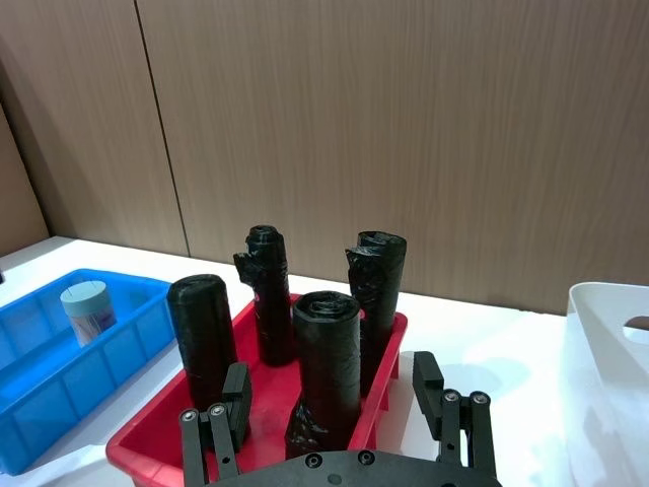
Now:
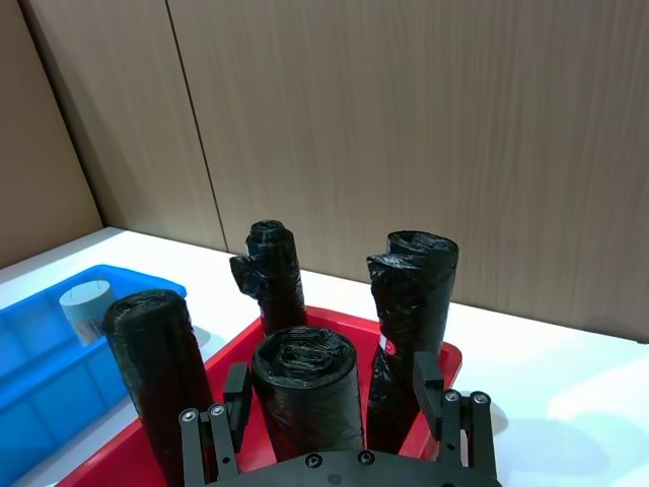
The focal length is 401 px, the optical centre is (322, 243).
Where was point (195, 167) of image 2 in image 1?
[160, 180]
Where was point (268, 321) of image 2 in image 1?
[262, 302]
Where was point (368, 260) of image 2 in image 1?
[346, 251]
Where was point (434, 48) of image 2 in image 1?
[378, 96]
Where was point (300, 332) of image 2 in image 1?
[318, 294]
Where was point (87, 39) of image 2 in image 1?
[48, 54]
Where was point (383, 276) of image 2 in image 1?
[357, 262]
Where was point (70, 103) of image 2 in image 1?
[19, 113]
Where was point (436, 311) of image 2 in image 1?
[393, 286]
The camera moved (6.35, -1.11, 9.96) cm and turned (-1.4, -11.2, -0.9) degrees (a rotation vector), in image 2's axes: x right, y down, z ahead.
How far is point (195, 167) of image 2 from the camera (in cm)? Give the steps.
Same point in image 1: (160, 180)
Lens distortion: small
Without the rotation = (160, 180) rotated by (1.4, 11.2, 0.9) degrees = (246, 172)
Shift in x = 246 - 195 = 51 px
Pixels from centre = 246 - 322 = -76 px
Depth = (focal length * move right - pixels from centre * move ahead) / shift = (401 * 6.35 - (-76) * 9.96) / 51 = (2546.35 - (-756.96)) / 51 = 3303.31 / 51 = 64.8 cm
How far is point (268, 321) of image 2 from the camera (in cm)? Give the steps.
Same point in image 1: (262, 302)
Lens distortion: small
Without the rotation = (262, 302) rotated by (1.4, 11.2, 0.9) degrees = (340, 291)
Shift in x = 340 - 268 = 72 px
Pixels from centre = 340 - 322 = 18 px
Depth = (focal length * move right - pixels from centre * move ahead) / shift = (401 * 6.35 - 18 * 9.96) / 72 = (2546.35 - 179.28) / 72 = 2367.07 / 72 = 32.9 cm
